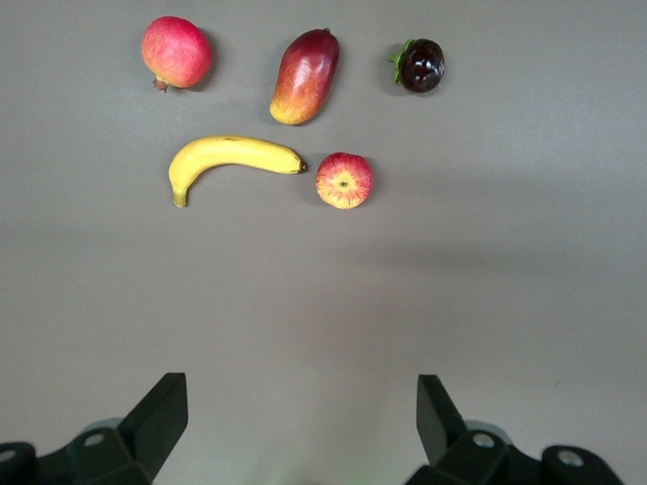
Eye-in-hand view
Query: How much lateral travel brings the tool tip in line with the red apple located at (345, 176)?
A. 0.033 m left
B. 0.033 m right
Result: B
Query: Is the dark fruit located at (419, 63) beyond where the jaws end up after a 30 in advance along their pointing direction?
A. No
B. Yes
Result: A
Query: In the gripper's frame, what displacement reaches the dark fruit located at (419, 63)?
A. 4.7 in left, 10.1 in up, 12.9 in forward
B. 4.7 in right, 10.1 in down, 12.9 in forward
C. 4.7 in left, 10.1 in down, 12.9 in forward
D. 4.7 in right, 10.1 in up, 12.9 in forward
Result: D
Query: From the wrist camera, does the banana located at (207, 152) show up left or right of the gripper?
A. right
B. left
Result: B
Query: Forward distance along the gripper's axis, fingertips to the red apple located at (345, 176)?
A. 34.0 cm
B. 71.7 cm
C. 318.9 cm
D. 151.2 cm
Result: A
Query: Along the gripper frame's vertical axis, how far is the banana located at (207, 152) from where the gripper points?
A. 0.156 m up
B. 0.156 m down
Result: A
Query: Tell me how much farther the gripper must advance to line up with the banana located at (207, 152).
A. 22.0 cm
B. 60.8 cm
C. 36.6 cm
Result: C
